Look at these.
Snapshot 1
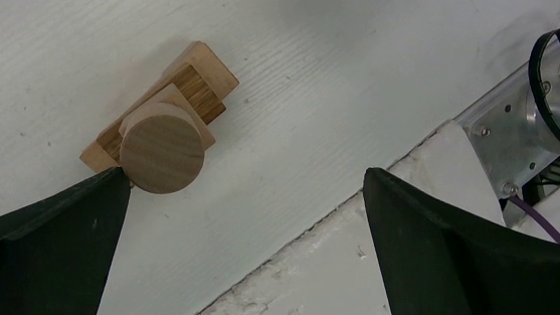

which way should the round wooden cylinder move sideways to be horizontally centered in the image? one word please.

right

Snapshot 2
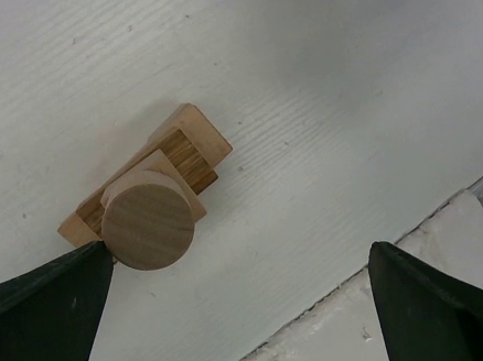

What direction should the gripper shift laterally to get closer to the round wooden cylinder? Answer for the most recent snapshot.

left

